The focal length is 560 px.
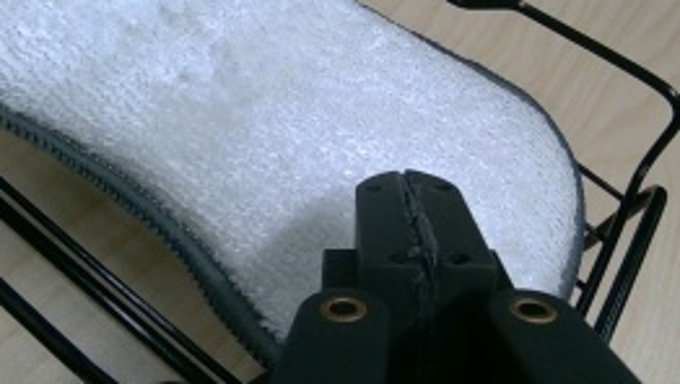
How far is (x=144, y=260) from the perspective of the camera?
15.5 centimetres

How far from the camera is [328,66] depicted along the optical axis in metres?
0.141

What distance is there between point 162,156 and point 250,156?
0.72 inches

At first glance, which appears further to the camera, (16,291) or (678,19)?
(678,19)

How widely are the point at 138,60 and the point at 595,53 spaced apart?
0.193m

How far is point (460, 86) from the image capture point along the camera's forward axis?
148 mm

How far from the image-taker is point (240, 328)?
91 millimetres

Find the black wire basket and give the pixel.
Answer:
(593,42)

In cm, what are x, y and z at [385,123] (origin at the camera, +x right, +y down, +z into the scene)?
(1.0, -1.5, 12.4)

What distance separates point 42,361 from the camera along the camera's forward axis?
137 millimetres

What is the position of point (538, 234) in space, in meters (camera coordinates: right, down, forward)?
(0.039, 0.008, 0.110)

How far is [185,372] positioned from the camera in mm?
141

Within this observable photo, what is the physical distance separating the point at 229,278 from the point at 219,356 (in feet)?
0.189

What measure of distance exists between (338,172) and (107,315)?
0.077 metres

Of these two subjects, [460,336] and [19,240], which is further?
[19,240]

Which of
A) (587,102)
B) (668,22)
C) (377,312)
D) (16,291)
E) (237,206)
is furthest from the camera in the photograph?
(668,22)

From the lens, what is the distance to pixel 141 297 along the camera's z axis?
0.489 feet

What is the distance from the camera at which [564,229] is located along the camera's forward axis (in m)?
0.127
